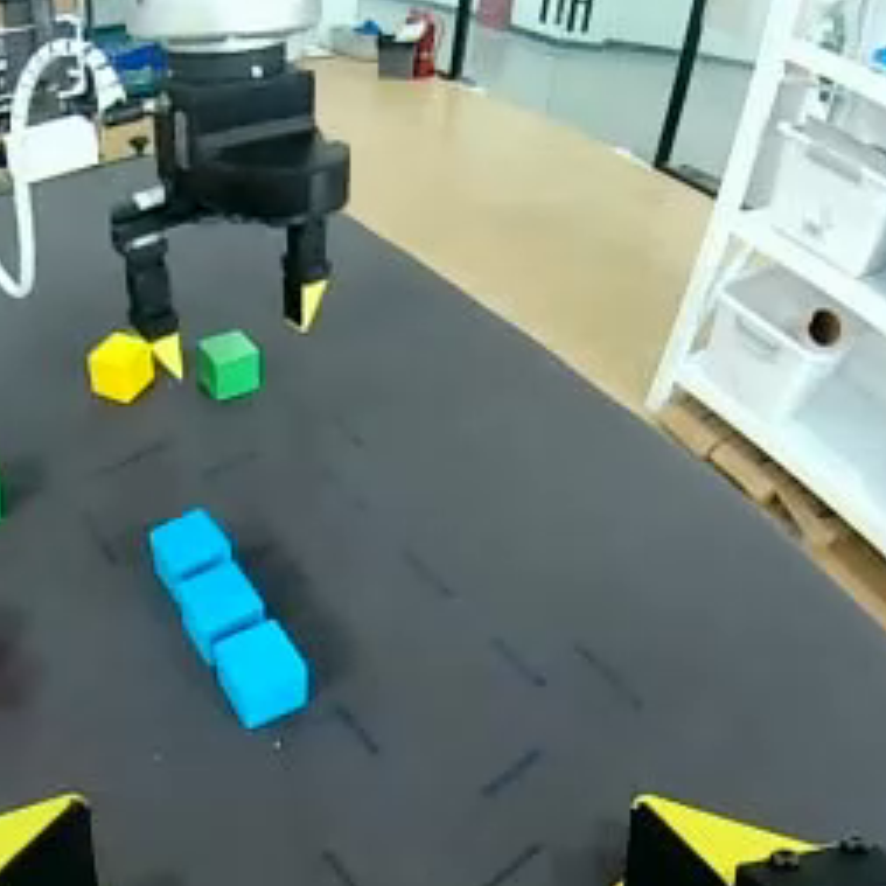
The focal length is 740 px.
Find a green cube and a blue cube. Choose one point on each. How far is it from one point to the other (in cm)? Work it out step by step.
Green cube: pixel (229, 365), depth ≈ 44.3 cm
Blue cube: pixel (260, 663), depth ≈ 30.2 cm
Difference across the image ≈ 16.8 cm
Depth difference = 44.3 - 30.2 = 14.1 cm
Distance = √(difference across the image² + depth difference²) = √(16.8² + 14.1²) = 21.9 cm
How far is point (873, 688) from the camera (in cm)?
35.4
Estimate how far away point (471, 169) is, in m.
2.634
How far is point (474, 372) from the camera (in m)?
0.501
